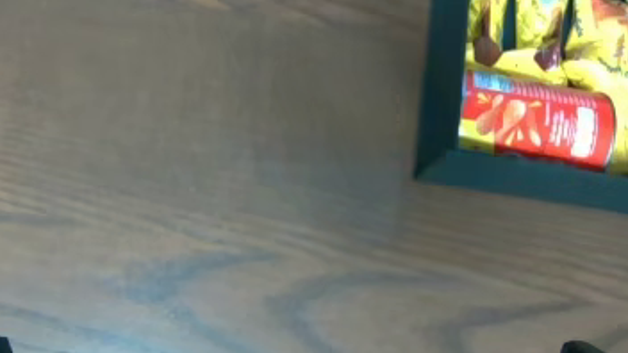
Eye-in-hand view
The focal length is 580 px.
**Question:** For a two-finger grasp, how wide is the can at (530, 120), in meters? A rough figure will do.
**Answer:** 0.05m.

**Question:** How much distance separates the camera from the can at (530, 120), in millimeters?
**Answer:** 360mm.

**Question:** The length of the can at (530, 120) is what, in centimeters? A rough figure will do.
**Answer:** 10cm.

